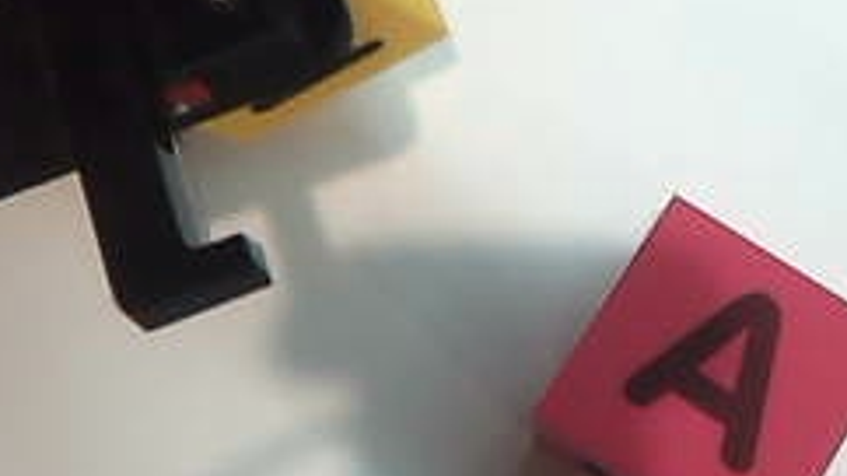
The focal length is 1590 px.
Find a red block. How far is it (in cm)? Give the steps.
Pixel: (715, 386)
Opposite edges: (597, 318), (829, 462)
Apparent size = √((829 − 597)² + (462 − 318)²) = 273 px
True size ≈ 4.9 cm
Depth = focal length × true size ÷ apparent size = 1590 × 4.9 ÷ 273 = 28.5 cm
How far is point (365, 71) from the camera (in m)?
0.32
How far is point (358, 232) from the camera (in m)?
0.36
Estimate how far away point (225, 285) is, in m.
0.19
